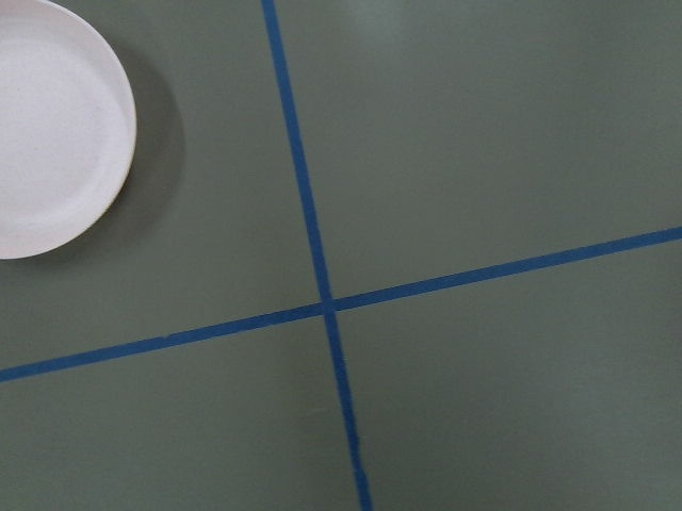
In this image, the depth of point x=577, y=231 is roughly forty centimetres.
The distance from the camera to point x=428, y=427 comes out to forty-one centimetres.
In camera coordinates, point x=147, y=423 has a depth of forty centimetres.
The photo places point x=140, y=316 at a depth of forty centimetres.
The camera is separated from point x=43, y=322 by forty centimetres.
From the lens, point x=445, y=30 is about forty centimetres away.
